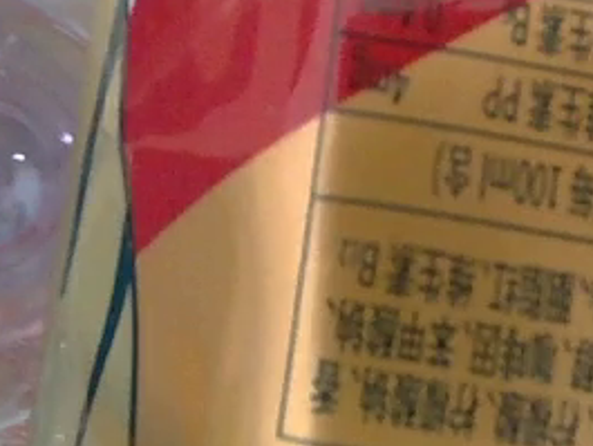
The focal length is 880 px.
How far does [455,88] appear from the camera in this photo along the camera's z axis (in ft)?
0.182

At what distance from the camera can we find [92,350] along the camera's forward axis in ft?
0.215

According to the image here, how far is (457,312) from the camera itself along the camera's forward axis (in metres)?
0.056

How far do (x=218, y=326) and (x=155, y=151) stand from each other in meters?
0.013

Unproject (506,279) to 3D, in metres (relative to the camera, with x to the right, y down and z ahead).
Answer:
(0.014, 0.004, 0.056)

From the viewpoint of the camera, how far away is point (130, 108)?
0.063 meters

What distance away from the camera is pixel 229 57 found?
0.059 meters

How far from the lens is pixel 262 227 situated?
0.190 ft

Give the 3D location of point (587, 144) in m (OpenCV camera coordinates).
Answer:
(0.019, -0.005, 0.055)

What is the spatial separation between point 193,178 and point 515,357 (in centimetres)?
2.4

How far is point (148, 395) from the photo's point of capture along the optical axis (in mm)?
63

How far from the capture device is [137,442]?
0.208 ft

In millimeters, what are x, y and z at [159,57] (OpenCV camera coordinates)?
(-9, -11, 61)

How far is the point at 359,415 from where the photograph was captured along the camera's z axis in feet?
0.187
